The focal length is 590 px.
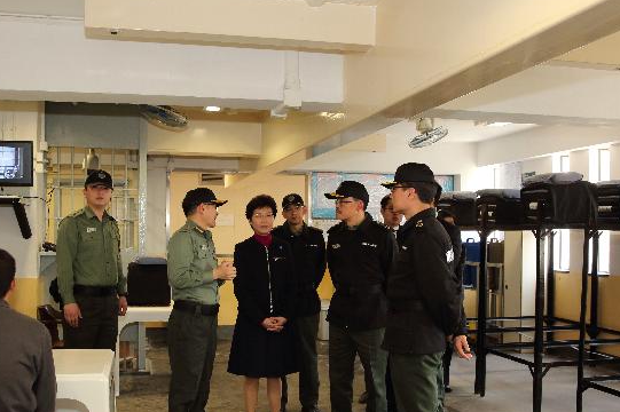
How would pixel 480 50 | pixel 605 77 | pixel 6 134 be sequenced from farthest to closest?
pixel 6 134 > pixel 605 77 > pixel 480 50

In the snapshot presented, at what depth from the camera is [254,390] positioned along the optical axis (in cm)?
368

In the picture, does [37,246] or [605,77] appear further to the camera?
[37,246]

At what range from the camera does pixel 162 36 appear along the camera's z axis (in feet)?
10.8

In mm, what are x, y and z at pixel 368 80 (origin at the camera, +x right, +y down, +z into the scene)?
(357, -780, 3761)

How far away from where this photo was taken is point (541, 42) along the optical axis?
2.41 metres

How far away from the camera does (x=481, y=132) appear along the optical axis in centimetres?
816

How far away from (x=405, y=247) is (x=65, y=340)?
2.40 metres

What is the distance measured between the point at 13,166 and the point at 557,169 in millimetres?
6283

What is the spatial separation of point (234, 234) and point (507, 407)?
4919mm

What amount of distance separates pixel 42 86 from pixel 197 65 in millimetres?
989

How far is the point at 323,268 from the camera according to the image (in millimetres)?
4465

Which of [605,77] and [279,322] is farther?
[605,77]

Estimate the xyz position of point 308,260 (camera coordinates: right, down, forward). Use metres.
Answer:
(-0.01, 0.40, 4.30)

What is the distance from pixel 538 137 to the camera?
7.73 m

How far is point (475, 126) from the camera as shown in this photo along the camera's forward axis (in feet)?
25.1

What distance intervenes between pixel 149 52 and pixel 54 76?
618mm

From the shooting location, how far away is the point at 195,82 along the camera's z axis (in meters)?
3.87

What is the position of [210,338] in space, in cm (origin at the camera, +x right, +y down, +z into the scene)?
(-58, 77, 335)

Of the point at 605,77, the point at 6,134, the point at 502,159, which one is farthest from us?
the point at 502,159

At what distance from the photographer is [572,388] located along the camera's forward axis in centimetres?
556

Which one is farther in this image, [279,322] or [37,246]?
[37,246]

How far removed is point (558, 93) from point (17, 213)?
4.66 meters
